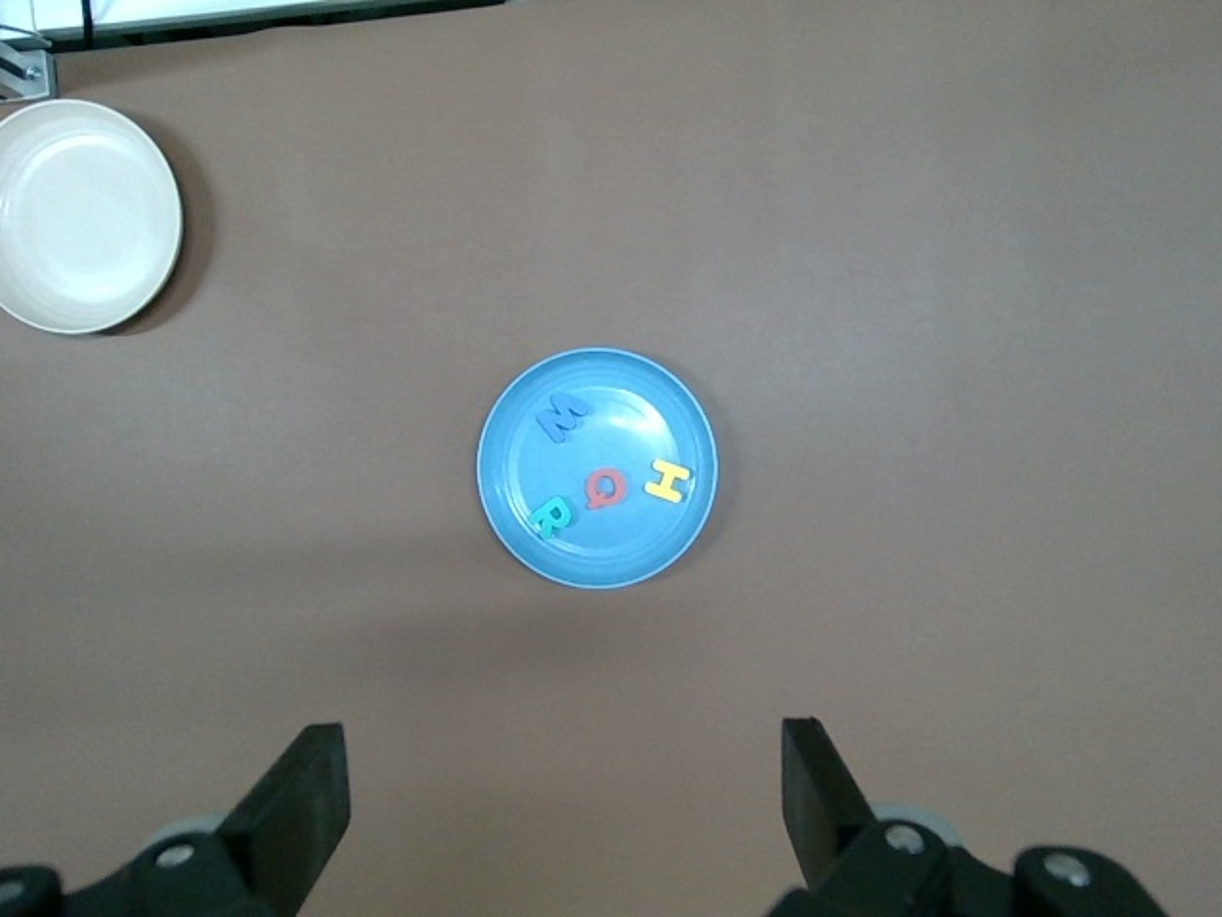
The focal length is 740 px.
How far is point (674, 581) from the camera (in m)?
0.630
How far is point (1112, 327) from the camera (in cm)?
59.3
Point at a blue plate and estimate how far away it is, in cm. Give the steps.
Pixel: (596, 467)
Edges: (597, 348), (597, 587)
Size in pixels = 587 − 348 = 239 px
True size ≈ 19.8 cm
Distance = focal length × true size / size in pixels = 740 × 19.8 / 239 = 61.3 cm
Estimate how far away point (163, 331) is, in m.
0.653
